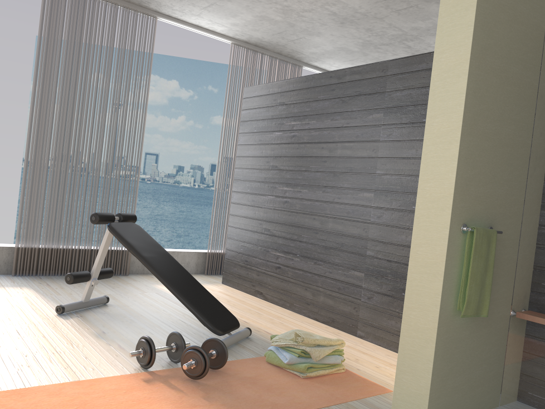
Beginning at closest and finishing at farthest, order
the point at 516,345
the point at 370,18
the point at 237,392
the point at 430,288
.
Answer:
the point at 516,345
the point at 430,288
the point at 237,392
the point at 370,18

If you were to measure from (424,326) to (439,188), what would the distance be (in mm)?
655

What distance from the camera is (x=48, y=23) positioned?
455 cm

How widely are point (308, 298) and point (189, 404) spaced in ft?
6.94

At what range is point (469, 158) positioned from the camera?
233 centimetres

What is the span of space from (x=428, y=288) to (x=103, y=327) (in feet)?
7.05

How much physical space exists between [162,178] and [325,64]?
94.1 ft

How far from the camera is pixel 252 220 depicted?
197 inches

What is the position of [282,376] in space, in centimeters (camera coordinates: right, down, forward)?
(5, 97, 278)

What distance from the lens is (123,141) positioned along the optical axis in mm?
5075

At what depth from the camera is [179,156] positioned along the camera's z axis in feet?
111

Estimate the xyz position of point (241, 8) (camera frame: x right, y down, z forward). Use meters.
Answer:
(-0.30, -1.89, 4.76)

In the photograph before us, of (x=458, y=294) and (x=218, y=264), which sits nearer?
(x=458, y=294)

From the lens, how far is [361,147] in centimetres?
393

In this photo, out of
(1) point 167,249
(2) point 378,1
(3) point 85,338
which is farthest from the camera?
(1) point 167,249

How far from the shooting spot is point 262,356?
307cm

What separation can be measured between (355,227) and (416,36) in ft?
7.48

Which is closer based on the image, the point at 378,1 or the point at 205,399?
the point at 205,399

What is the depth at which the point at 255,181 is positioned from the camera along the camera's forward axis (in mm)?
5047

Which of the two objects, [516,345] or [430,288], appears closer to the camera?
[516,345]

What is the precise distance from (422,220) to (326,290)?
185cm

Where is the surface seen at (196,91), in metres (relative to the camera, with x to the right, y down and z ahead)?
(-5.19, -7.80, 33.98)

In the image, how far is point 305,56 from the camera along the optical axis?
6.06 metres
